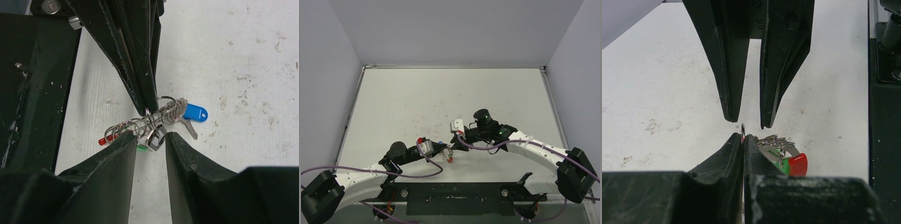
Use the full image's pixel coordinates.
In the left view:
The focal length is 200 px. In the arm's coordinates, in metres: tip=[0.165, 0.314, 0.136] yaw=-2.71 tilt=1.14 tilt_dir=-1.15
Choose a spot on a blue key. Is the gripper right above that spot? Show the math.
Blue key: at (194, 112)
Where the gripper would land: (149, 137)
Gap right in the picture ≈ 0.064 m
Gap up in the picture ≈ 0.052 m
Picture right, in the arm's axes = (cos(yaw), sin(yaw)) = (cos(-2.71), sin(-2.71)) = (-0.908, -0.418)
Picture up, in the arm's axes = (-sin(yaw), cos(yaw)) = (0.418, -0.908)
Move = gap right × picture right + gap up × picture up = 0.064 × (-0.908, -0.418) + 0.052 × (0.418, -0.908) = (-0.036, -0.074) m
Target = tip + move = (0.165, 0.314) + (-0.036, -0.074) = (0.129, 0.240) m
Length of the move = √((-0.036)² + (-0.074)²) = 0.082 m
Lined up (within 0.02 m)? 0.082 ≥ 0.02, so no
